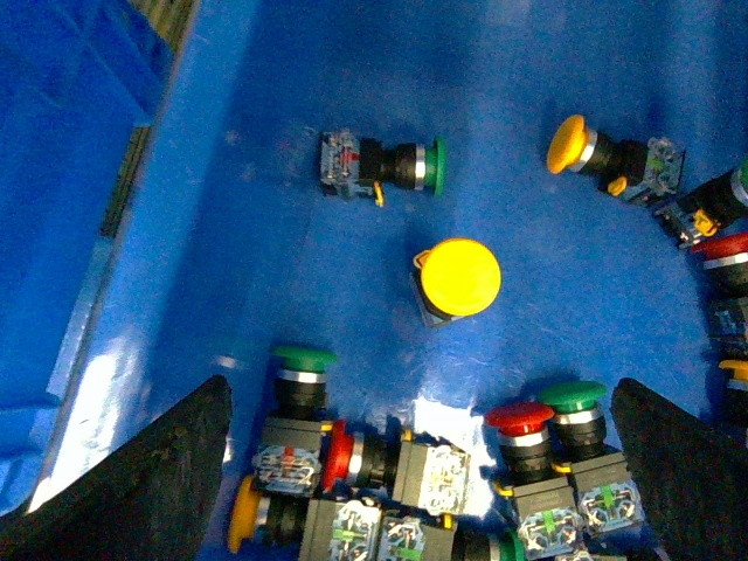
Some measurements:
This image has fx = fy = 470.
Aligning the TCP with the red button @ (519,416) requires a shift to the right.
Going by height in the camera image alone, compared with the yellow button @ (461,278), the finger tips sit lower.
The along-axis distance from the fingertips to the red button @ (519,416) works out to 95 millimetres.
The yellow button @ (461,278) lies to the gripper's right.
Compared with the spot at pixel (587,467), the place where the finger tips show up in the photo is higher.
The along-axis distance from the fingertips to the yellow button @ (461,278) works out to 106 millimetres.
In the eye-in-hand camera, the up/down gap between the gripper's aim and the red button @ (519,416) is 107 millimetres down.
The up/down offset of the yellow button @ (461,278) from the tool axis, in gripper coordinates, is 32 millimetres down.
